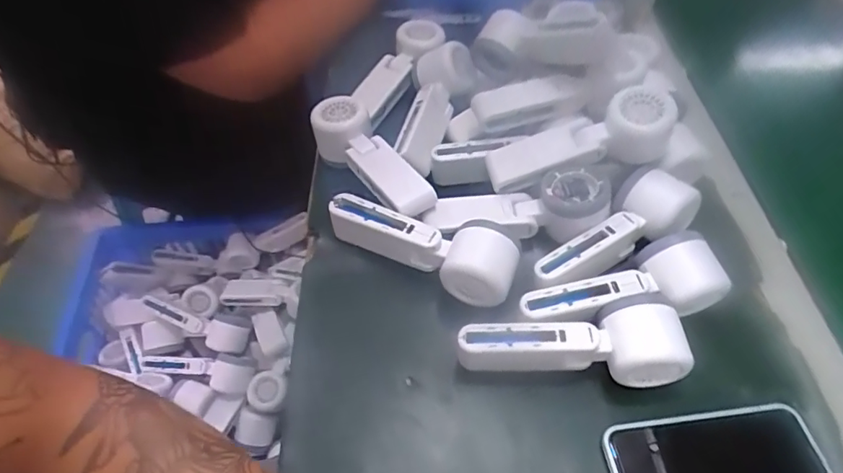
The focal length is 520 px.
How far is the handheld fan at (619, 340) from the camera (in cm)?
39.1
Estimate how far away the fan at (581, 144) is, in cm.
47.2
